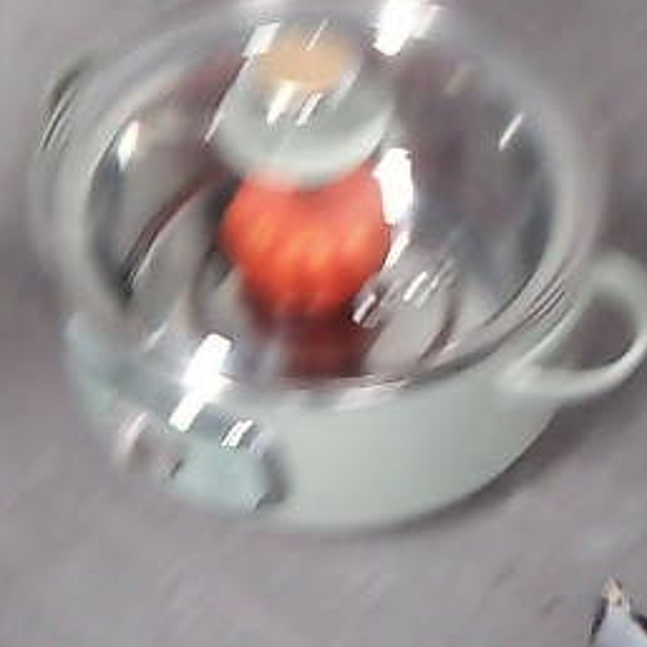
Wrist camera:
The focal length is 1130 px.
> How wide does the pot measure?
Roughly 240 millimetres.
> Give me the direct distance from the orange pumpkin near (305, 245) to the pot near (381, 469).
Roughly 110 millimetres.
